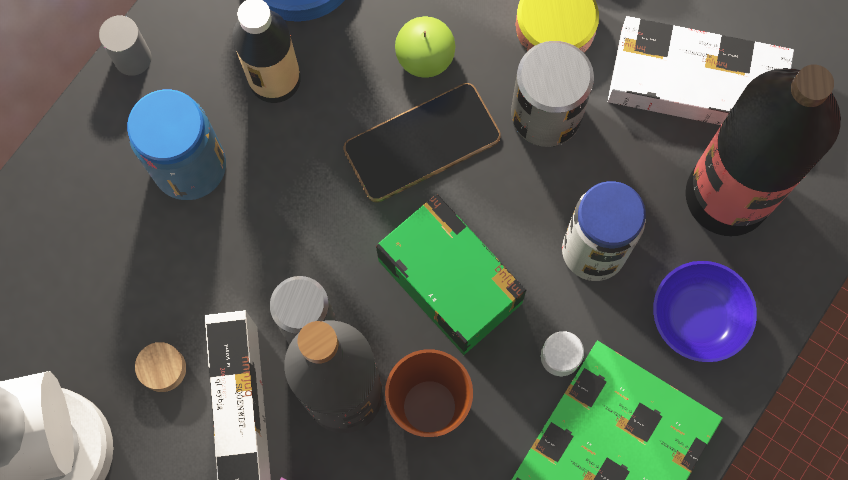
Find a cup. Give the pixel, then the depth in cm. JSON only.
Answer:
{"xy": [429, 393], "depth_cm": 126.8}

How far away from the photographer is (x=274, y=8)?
1.35 meters

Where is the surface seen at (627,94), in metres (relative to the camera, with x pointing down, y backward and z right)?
(-0.148, -1.315, 0.207)

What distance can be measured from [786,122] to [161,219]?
2.061 feet

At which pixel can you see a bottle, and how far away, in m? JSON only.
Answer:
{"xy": [764, 149], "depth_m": 1.081}

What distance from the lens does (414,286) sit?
4.042 feet

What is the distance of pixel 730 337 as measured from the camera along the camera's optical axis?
4.175 ft

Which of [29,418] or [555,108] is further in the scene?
[555,108]

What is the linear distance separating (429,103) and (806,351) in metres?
1.03

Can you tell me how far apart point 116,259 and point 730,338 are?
62.0 cm

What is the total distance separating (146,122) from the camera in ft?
3.97

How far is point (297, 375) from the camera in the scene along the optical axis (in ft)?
3.50

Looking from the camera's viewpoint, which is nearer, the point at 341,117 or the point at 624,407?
the point at 624,407

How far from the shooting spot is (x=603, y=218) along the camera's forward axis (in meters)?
1.17

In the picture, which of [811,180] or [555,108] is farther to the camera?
[811,180]

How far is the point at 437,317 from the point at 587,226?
7.00 inches

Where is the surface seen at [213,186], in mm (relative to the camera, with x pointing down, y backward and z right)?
(-54, -1313, -214)

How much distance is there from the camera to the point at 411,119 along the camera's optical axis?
1.34 metres

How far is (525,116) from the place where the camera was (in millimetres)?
1275
